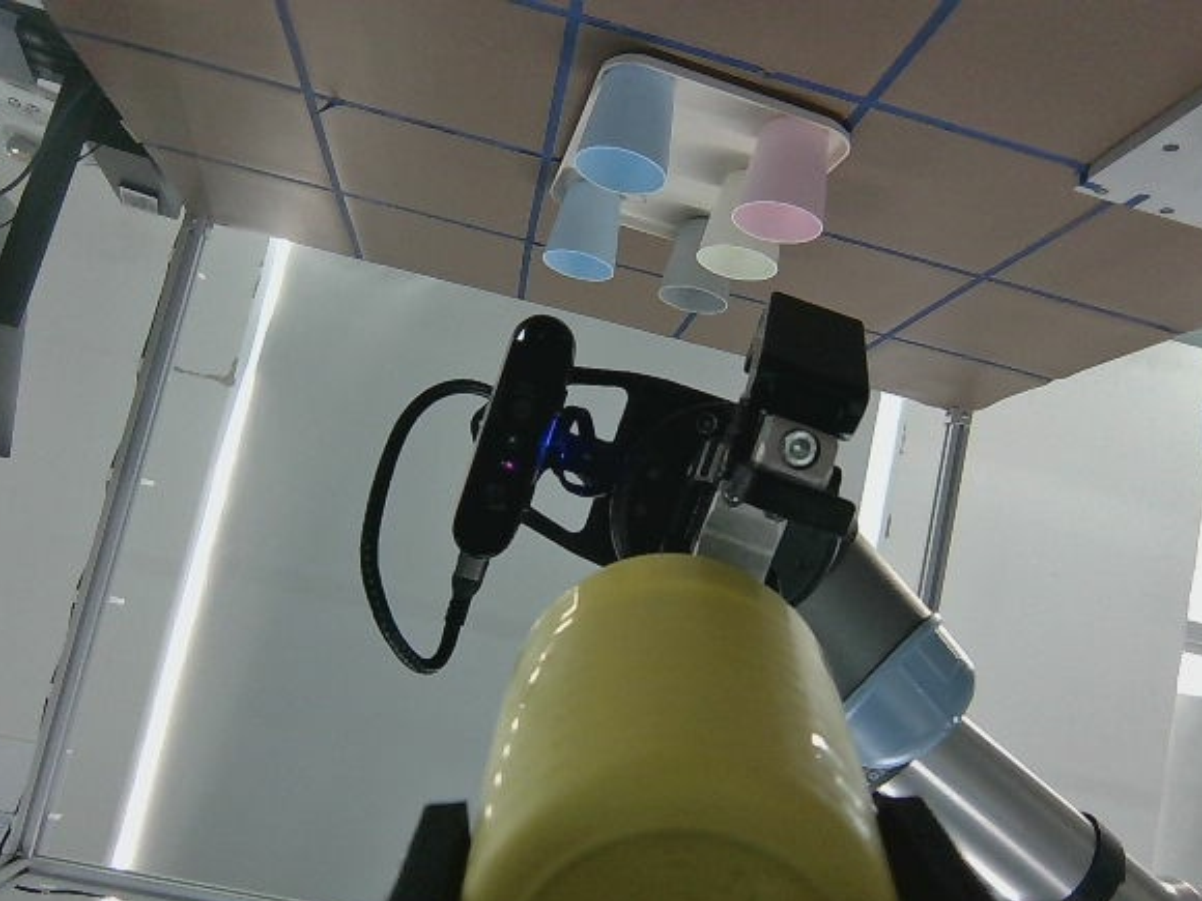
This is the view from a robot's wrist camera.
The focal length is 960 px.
Tell me how far into the scene the blue cup @ (x=622, y=156) sits, measured from the camera. (in cm) 78.5
What is the length of the blue cup @ (x=622, y=156) at its widest or tallest, whichever is longer in cm? 9.8
What's the grasp width for the blue cup @ (x=622, y=156) in cm? 6.5
